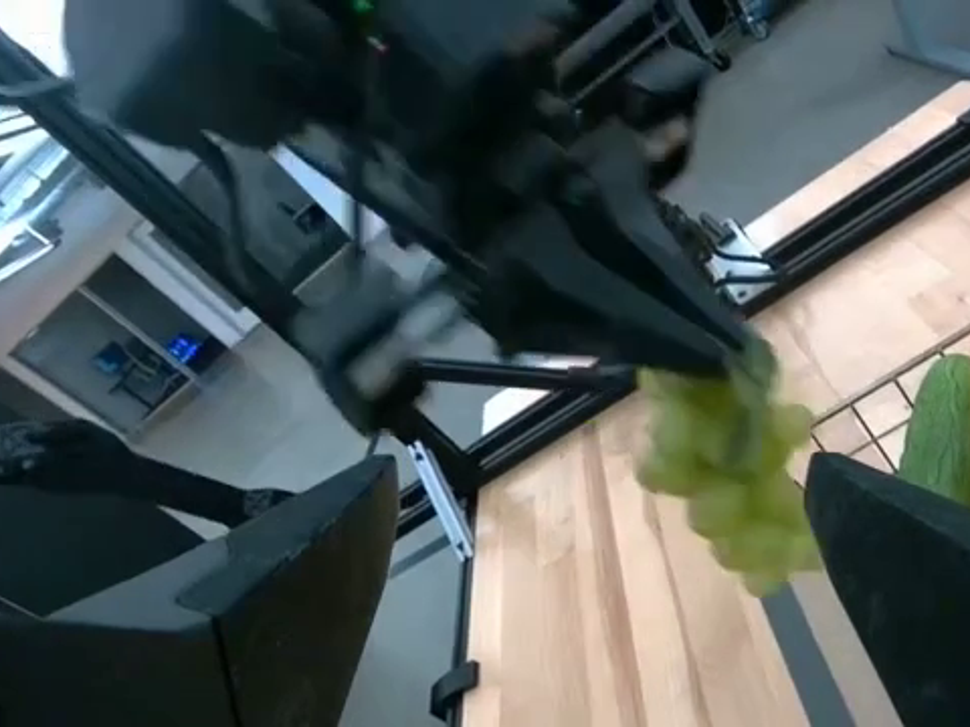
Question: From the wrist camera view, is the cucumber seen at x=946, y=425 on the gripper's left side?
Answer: No.

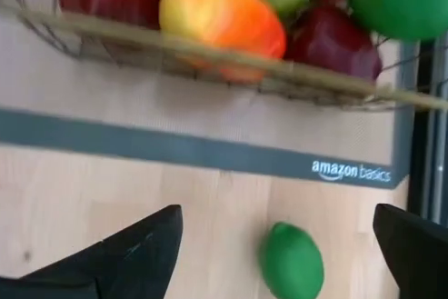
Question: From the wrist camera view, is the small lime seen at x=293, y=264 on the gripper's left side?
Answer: No.

